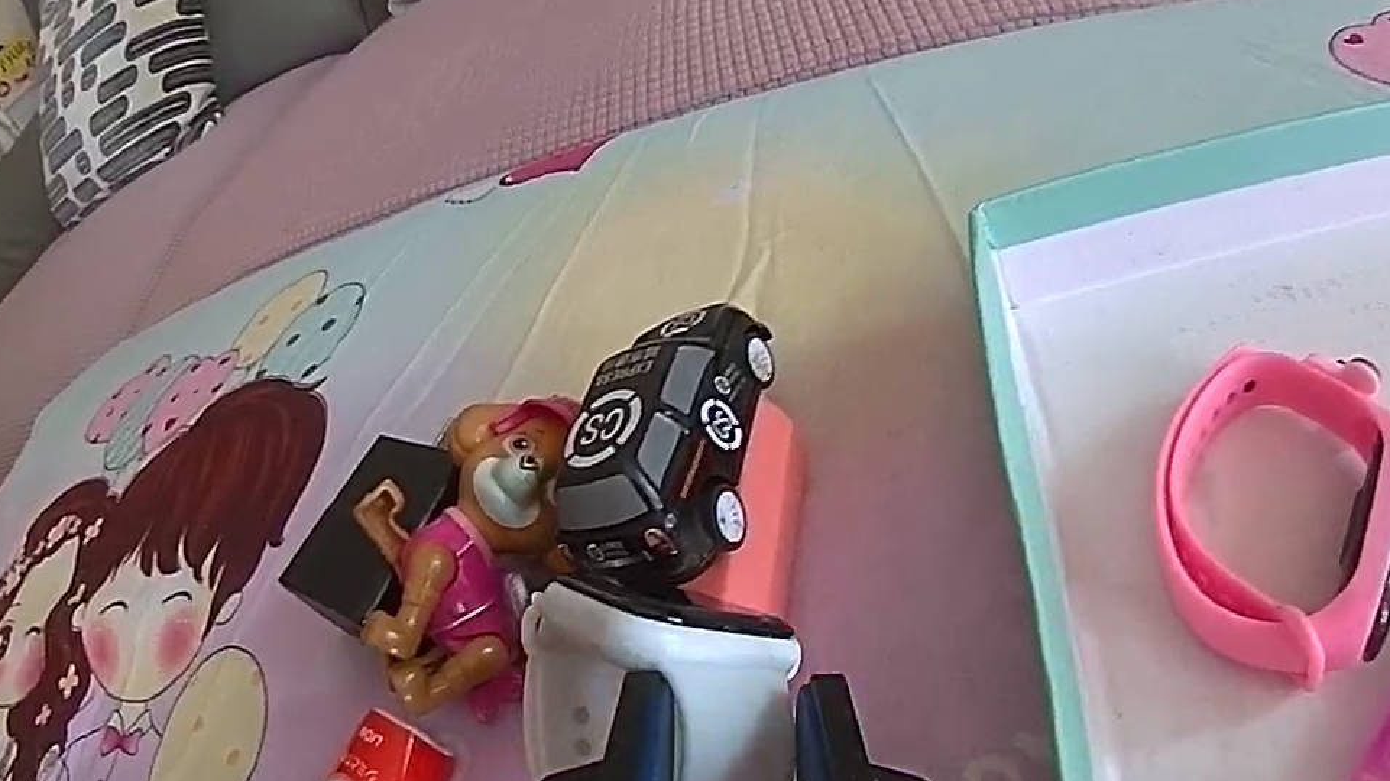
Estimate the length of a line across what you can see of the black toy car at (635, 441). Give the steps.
Physical size ≈ 3.4 cm
Edge pixels: (570, 429), (745, 461)
Size in pixels = √((745 − 570)² + (461 − 429)²) = 178 px
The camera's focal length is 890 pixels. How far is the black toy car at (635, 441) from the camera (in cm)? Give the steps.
Distance from the camera = focal length × physical size / size in pixels = 890 × 3.4 / 178 = 17.0 cm
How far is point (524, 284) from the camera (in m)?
0.29
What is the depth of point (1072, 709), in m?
0.12
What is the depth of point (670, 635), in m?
0.11
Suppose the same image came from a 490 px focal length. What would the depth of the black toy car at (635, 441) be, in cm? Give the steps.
Distance from the camera = focal length × physical size / size in pixels = 490 × 3.4 / 178 = 9.4 cm
